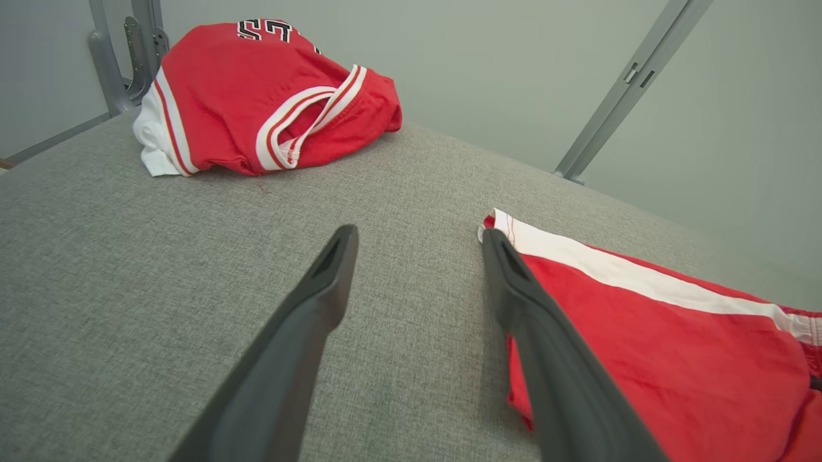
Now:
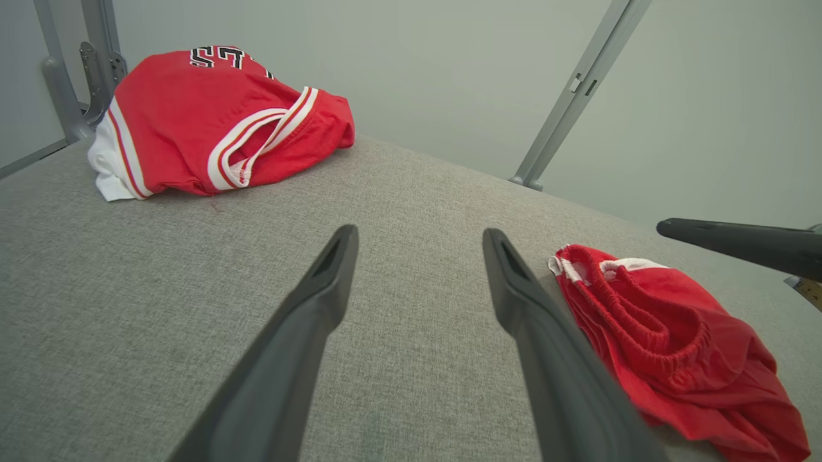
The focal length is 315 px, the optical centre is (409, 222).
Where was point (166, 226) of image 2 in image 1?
[211, 206]
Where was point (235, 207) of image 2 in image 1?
[282, 189]
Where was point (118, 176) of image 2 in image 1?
[164, 151]
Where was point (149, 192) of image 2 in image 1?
[195, 169]
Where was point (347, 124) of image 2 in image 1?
[396, 107]
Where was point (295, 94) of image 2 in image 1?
[344, 72]
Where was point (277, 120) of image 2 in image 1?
[326, 99]
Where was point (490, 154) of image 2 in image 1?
[531, 147]
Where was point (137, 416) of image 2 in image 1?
[182, 412]
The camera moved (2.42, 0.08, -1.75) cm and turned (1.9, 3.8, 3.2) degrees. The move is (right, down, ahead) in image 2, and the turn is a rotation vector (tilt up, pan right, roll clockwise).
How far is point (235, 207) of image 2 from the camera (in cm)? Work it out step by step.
Same point in image 1: (282, 189)
Lens distortion: small
Corrected for the turn = (282, 189) rotated by (-1.9, -3.8, -3.2) degrees = (256, 207)
Disparity in x = 256 - 235 = 21 px
Pixels from centre = 256 - 409 = -153 px
Depth = (focal length * move right - pixels from centre * move ahead) / disparity = (315 * 2.42 - (-153) * (-1.75)) / 21 = (762.3 - 267.75) / 21 = 494.55 / 21 = 23.6 cm
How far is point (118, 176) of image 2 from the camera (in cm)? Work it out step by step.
Same point in image 1: (164, 151)
Lens distortion: too large to triangulate
Estimated depth ~ 20.8 cm
